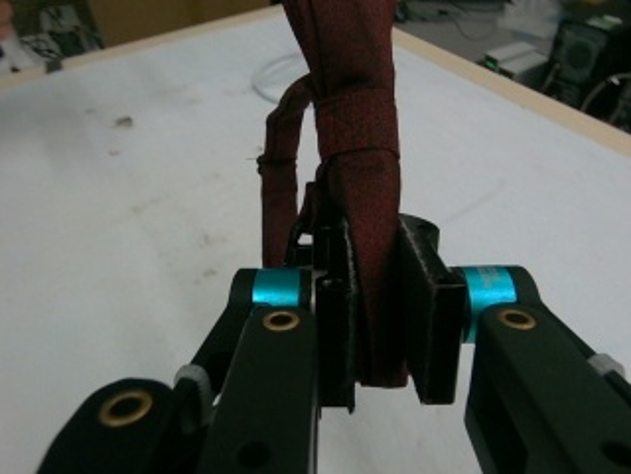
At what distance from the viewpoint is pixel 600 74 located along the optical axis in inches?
52.80

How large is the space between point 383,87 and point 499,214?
0.814ft

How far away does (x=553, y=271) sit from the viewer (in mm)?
271

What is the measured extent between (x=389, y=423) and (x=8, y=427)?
0.197 m

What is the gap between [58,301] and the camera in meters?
0.281

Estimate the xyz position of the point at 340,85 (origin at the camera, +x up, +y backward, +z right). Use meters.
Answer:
(0.034, -0.095, 0.006)

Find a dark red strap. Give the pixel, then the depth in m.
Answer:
(357, 149), 0.095 m

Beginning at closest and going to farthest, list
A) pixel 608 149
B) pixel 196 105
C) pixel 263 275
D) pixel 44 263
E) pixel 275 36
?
pixel 263 275
pixel 44 263
pixel 608 149
pixel 196 105
pixel 275 36

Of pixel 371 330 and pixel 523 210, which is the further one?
pixel 523 210

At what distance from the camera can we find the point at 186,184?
1.182 ft

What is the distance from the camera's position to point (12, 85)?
0.523 m

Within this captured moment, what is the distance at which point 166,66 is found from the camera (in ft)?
1.753

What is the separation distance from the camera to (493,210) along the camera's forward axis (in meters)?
0.315

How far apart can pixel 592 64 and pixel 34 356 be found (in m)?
1.582

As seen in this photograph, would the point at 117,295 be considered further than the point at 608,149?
No

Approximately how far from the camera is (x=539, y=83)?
146.1 cm

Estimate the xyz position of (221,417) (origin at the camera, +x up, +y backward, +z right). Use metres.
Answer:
(-0.021, -0.051, -0.011)

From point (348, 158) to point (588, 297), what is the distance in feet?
0.763
